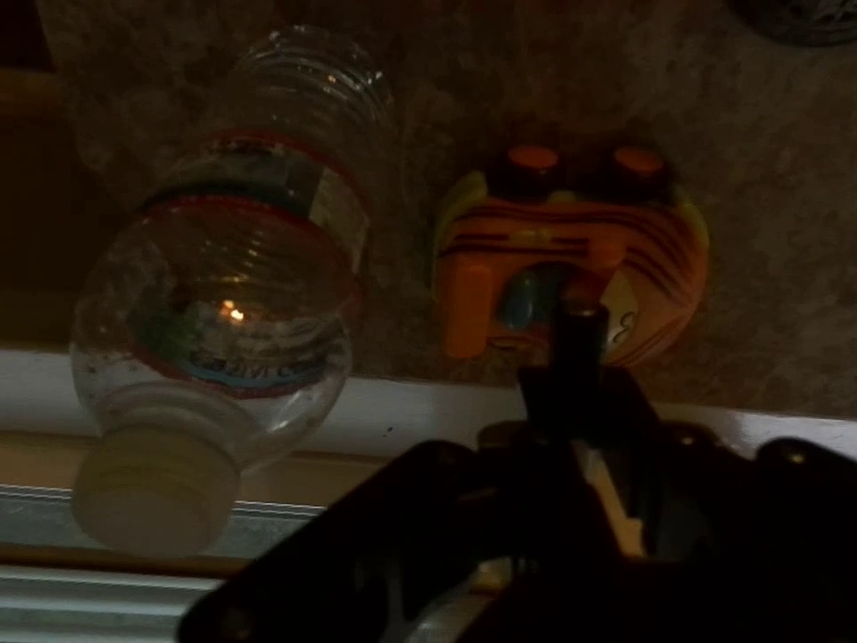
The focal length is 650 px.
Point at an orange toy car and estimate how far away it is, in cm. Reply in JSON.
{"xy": [601, 242], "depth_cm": 25.2}
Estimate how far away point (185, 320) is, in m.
0.132
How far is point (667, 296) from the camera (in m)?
0.261
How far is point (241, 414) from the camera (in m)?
0.132
